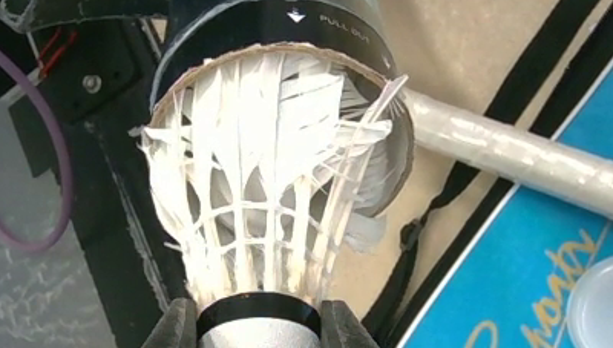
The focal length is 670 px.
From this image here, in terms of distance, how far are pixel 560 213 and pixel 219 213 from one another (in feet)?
0.866

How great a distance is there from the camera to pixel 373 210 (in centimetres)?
17.3

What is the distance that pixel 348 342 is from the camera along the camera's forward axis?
11.0 centimetres

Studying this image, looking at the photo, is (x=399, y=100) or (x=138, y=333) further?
(x=138, y=333)

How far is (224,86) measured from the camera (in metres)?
0.152

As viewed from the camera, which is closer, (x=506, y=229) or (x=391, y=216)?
(x=506, y=229)

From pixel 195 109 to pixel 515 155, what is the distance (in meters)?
0.237

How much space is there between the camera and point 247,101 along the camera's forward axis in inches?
5.87

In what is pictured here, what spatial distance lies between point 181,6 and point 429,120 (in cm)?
21.1

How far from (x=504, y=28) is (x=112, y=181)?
27.6cm

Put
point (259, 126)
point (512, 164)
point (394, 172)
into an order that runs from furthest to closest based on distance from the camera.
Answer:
point (512, 164)
point (394, 172)
point (259, 126)

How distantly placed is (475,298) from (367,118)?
0.780 feet

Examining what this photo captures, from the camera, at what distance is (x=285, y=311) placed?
5.10 inches

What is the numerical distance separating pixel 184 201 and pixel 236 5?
0.051 metres

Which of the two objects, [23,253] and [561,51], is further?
[23,253]

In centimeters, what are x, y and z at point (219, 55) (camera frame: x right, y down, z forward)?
(-2.0, -2.6, 15.4)

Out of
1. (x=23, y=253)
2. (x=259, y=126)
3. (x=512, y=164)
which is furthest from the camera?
(x=23, y=253)

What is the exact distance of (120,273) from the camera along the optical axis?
455 mm

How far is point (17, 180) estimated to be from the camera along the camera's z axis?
0.503m

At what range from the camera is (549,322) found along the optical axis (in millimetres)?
350

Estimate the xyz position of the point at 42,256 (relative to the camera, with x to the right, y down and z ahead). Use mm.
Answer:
(-198, 61, 483)

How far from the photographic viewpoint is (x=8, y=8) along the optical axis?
22.5cm

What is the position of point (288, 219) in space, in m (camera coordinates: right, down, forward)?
(-0.004, 0.010, 0.142)
